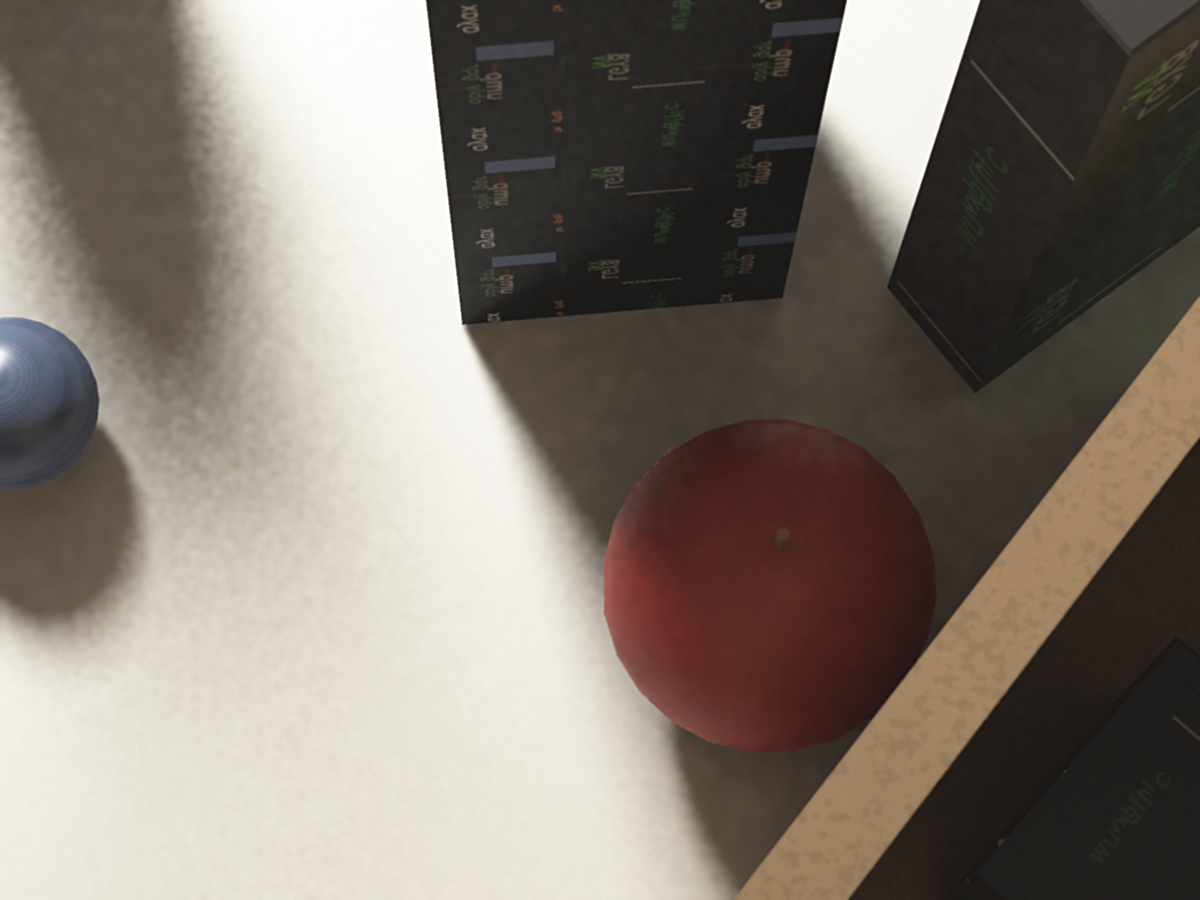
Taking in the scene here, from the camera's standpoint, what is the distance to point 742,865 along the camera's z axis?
2.080 ft

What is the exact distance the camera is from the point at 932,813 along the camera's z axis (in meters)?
0.64

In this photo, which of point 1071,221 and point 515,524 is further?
point 515,524

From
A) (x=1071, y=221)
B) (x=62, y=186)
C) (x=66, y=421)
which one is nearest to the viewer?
(x=1071, y=221)

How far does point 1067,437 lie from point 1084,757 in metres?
0.11

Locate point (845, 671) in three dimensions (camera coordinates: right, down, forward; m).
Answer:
(0.052, 0.047, 0.589)

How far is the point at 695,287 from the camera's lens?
0.66m

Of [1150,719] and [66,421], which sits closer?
[1150,719]

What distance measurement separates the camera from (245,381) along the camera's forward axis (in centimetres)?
66.6

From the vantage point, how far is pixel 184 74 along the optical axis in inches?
27.09

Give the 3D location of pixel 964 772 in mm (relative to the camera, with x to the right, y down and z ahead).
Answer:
(84, 74, 638)

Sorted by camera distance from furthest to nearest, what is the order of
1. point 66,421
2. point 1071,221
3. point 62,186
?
point 62,186 > point 66,421 > point 1071,221

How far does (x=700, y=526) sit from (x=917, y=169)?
0.455 feet

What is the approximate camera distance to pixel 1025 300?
60.8cm

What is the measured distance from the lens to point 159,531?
0.66 m

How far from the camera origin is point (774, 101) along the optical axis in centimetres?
55.7

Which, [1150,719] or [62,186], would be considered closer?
[1150,719]

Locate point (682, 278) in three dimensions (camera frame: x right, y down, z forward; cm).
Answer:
(1.9, -4.0, 65.2)

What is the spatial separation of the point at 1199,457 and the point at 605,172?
0.17 m

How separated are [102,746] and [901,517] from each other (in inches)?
7.55

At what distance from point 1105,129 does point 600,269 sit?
15.7 cm

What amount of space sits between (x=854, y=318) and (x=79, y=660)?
201 millimetres

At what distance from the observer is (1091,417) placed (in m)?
0.67
